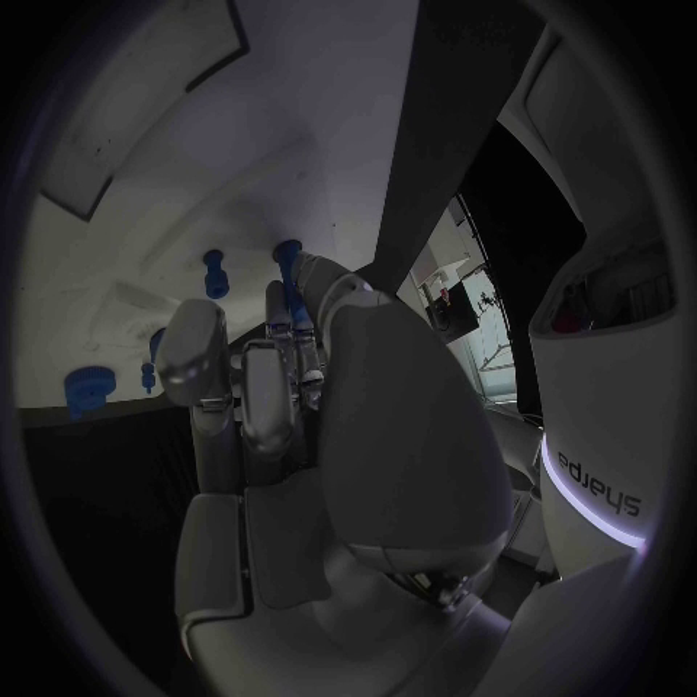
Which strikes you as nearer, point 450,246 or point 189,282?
point 189,282

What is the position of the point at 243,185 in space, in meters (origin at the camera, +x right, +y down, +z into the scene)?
(-0.045, -0.058, 0.069)

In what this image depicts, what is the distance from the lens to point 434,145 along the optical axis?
0.316ft

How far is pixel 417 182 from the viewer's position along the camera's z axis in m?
0.13

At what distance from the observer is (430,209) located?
0.576 feet

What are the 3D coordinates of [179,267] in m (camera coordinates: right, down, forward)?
(-0.093, -0.037, 0.085)

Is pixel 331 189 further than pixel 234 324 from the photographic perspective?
No

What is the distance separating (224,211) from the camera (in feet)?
0.25

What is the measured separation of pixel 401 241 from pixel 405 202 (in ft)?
0.23

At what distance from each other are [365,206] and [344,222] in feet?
0.06

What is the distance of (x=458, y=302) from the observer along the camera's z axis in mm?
1424

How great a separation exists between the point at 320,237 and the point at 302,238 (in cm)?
1.5

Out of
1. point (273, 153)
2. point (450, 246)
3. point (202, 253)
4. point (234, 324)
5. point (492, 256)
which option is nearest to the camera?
point (273, 153)

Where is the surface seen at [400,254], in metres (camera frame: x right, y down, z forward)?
(0.077, -0.103, 0.251)

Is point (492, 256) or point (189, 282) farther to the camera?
point (492, 256)

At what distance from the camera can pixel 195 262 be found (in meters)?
0.09

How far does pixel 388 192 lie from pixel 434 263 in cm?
134.9

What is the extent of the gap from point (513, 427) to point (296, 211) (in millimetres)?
567

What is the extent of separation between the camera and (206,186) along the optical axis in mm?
60

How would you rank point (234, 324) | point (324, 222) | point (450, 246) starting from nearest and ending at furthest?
point (324, 222)
point (234, 324)
point (450, 246)

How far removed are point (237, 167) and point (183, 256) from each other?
0.05 m

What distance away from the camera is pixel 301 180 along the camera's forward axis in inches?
3.31

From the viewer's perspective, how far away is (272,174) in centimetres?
7.3
